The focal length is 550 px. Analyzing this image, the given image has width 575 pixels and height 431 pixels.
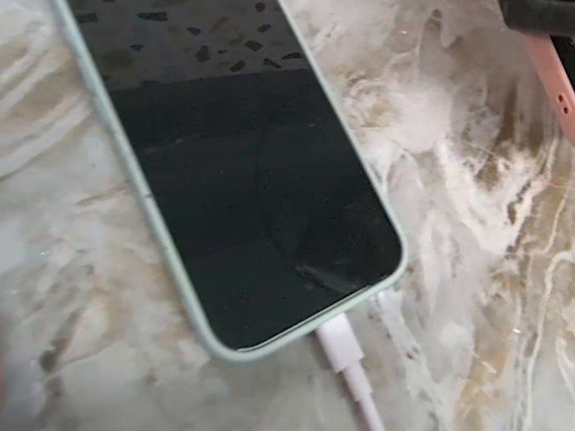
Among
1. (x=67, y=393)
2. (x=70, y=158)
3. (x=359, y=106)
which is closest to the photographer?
(x=67, y=393)

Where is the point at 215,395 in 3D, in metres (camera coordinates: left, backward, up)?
(0.018, -0.172, -0.048)

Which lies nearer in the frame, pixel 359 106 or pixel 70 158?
pixel 70 158

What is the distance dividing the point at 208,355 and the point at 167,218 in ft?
0.130

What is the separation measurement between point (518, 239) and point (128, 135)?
0.482ft

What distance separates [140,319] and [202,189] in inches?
1.53

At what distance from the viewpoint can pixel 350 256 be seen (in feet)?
0.605

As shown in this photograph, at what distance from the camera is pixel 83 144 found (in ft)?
0.622

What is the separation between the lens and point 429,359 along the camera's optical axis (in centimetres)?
18.7

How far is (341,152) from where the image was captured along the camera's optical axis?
0.196 m

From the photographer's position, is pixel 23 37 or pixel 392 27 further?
pixel 392 27

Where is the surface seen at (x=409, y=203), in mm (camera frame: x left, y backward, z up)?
(-48, -206, 4)

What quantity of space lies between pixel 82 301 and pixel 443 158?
133 mm

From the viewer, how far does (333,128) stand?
199 mm

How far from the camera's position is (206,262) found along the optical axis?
0.574 ft

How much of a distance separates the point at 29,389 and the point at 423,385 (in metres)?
0.111

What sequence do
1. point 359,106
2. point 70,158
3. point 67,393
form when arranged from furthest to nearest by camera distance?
point 359,106
point 70,158
point 67,393

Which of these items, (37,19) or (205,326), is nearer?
(205,326)

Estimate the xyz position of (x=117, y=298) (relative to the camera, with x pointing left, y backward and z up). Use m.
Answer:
(0.045, -0.176, -0.021)

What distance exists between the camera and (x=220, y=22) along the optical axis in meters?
0.203

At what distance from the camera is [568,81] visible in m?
0.176

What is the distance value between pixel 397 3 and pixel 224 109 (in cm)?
10.1

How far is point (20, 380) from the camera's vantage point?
165 mm
